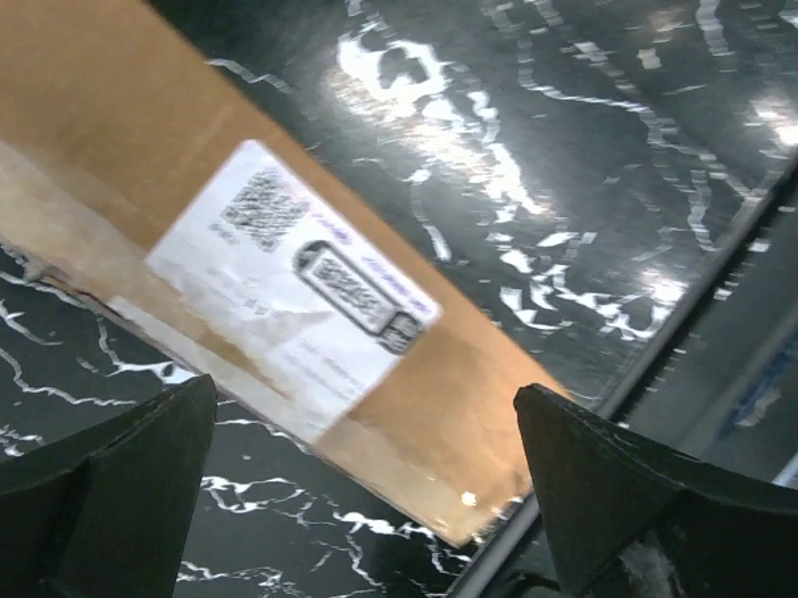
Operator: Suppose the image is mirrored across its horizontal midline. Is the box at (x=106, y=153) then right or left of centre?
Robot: left
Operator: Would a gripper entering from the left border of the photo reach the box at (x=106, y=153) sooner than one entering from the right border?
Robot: yes
